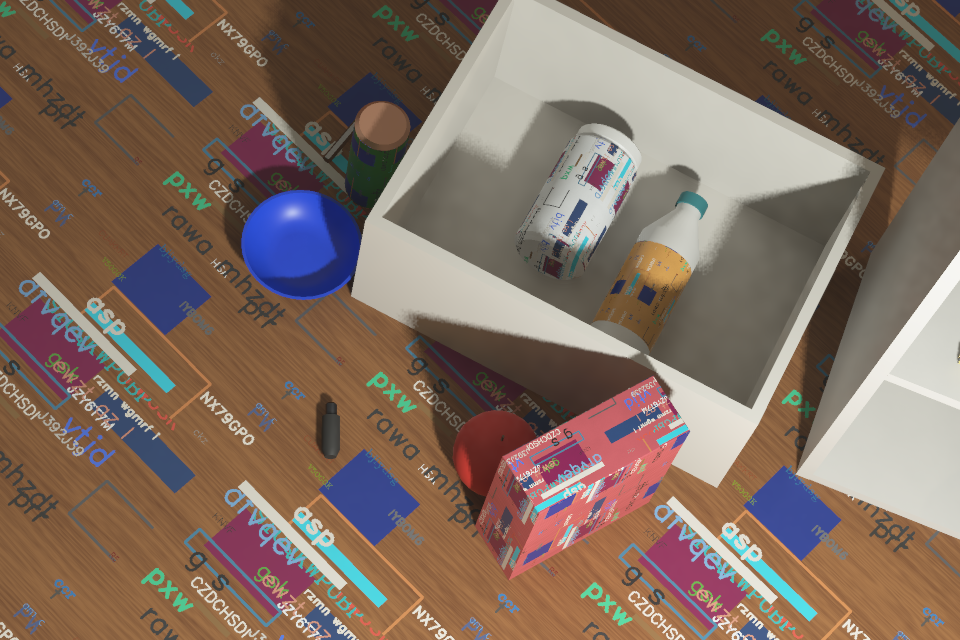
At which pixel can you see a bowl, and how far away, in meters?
[301, 244], 2.333 meters

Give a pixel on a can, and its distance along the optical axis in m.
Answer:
[375, 151], 2.246 m

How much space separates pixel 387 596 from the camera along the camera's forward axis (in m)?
2.207

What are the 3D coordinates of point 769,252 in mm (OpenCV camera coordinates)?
(291, -68, 2395)

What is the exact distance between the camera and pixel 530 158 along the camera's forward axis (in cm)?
240.4

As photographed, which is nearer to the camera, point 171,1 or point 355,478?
point 355,478

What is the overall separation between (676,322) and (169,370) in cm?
49.9

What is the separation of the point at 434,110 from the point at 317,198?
0.583 feet

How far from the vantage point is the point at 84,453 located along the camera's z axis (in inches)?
87.58

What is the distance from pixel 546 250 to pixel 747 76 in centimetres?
33.3

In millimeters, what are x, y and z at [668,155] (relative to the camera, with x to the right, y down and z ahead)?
(190, -166, 2403)

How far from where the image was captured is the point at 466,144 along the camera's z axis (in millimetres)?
2401

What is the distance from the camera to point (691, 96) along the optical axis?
2.292 m

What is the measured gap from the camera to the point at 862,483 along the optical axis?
2.297m

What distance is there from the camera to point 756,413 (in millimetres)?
2140

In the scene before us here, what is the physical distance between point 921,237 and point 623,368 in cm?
29.3

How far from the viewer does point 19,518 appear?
7.191 ft
